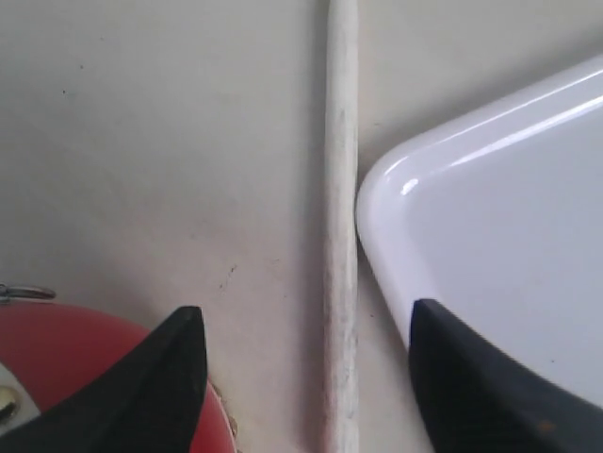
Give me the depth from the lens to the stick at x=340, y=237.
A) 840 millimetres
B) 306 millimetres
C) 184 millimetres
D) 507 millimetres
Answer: C)
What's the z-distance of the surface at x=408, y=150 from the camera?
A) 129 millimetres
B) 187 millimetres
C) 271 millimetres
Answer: B)
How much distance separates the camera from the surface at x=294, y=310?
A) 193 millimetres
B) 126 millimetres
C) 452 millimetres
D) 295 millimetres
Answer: A)
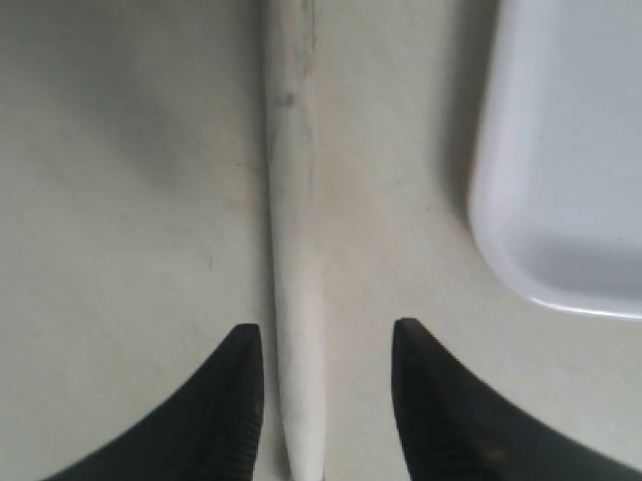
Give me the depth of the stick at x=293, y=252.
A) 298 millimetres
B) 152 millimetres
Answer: B)
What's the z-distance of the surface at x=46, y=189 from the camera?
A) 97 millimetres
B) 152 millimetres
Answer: B)
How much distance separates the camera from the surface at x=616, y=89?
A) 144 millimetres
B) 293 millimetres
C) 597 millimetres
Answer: A)
